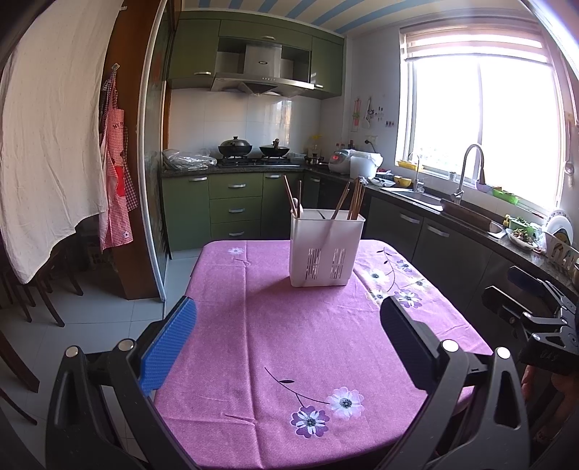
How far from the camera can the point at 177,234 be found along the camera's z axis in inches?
70.68

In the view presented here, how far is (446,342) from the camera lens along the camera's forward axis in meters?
0.063

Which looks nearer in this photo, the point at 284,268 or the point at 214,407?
the point at 214,407

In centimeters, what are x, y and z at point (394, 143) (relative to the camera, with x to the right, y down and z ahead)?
(92.1, -80.5, 164.2)

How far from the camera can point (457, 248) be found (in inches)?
30.56

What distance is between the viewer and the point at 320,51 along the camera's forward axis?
5.583ft

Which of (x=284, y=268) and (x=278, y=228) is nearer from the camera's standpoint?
(x=284, y=268)

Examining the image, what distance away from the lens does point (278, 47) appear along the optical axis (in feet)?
5.282

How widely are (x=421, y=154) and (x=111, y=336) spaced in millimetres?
2624

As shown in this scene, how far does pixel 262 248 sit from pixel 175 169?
1.440 m

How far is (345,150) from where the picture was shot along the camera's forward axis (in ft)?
5.578

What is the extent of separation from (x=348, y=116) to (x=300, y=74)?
27.39 inches

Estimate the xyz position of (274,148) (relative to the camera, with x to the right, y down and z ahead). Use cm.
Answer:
(-12.0, -82.9, 195.8)

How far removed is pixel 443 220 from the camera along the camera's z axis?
83.5cm

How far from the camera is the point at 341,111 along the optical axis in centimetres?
207.0

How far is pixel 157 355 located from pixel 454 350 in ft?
0.381

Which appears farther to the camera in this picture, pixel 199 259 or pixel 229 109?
pixel 229 109

